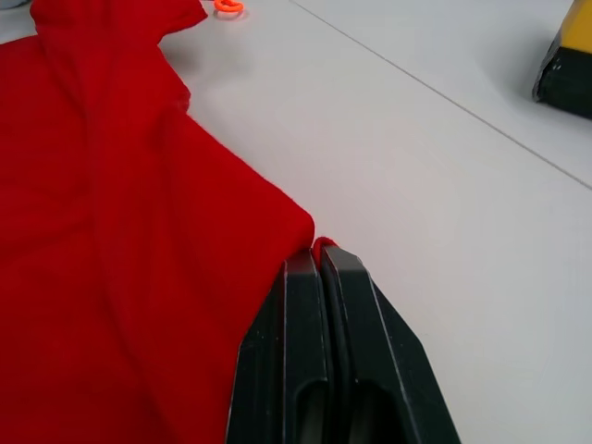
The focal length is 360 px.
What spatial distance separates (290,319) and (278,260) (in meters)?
0.030

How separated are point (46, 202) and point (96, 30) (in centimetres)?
14.4

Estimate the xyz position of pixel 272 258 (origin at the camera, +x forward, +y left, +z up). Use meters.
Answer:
(0.094, 0.006, -0.010)

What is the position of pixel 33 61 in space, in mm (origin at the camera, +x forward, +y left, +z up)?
(276, 202, 120)

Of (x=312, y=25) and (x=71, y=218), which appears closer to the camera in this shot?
(x=71, y=218)

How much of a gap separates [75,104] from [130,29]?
64 millimetres

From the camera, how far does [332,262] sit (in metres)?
0.077

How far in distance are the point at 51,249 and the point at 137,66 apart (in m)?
0.125

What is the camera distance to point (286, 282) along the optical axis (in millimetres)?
71

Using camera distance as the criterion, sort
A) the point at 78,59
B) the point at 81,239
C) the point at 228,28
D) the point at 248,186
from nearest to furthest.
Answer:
1. the point at 248,186
2. the point at 81,239
3. the point at 78,59
4. the point at 228,28

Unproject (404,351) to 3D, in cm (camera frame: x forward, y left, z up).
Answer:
(6.0, -1.8, -2.2)

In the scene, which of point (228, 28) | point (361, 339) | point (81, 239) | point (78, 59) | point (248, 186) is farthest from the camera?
point (228, 28)

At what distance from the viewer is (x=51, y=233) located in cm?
17.9

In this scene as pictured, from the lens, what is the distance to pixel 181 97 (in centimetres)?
22.0

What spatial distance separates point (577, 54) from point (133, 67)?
30.2 centimetres

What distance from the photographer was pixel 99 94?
0.722 feet

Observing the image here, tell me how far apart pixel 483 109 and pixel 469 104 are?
0.010 meters

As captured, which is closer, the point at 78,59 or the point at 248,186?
the point at 248,186

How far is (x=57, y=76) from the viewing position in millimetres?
259

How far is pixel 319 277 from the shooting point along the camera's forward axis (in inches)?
2.97

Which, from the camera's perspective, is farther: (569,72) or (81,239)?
(569,72)

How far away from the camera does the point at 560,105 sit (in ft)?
0.866

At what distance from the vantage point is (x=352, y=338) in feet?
0.198
